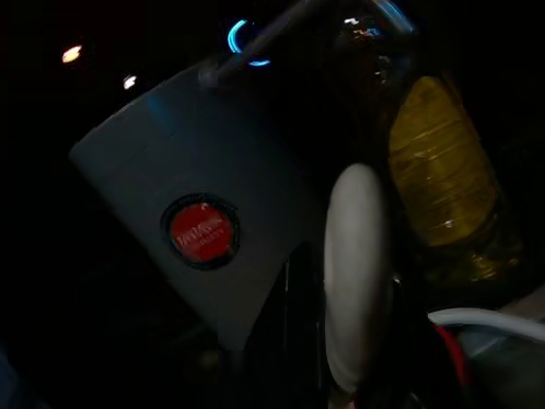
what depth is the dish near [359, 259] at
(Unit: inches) approx. 2.4 inches
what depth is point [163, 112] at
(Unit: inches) approx. 10.7 inches
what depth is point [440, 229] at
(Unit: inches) approx. 14.7 inches
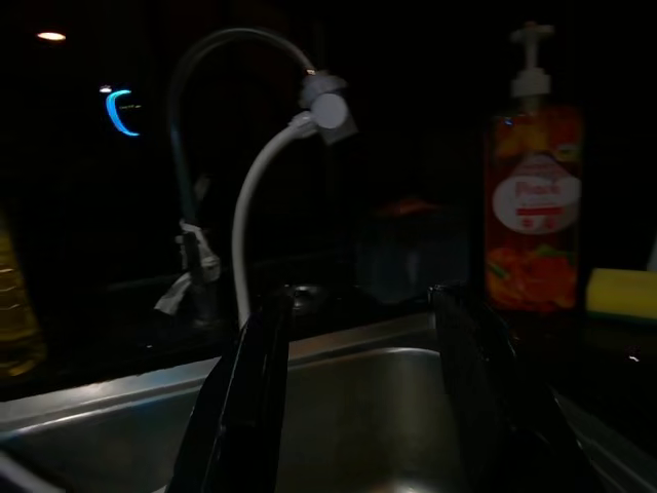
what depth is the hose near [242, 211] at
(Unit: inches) approx. 15.6 inches
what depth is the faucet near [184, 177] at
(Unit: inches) approx. 17.3 inches
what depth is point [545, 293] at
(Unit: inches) approx. 17.3 inches
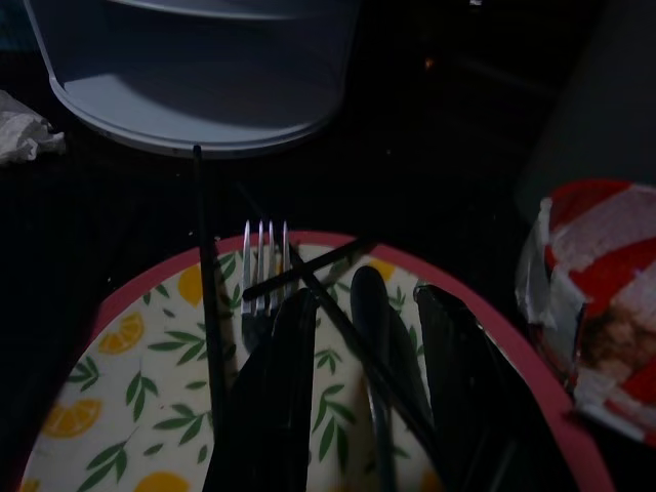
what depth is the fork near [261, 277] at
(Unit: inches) approx. 7.9 inches
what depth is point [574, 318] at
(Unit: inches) approx. 6.5 inches
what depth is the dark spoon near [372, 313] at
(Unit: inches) approx. 7.2 inches
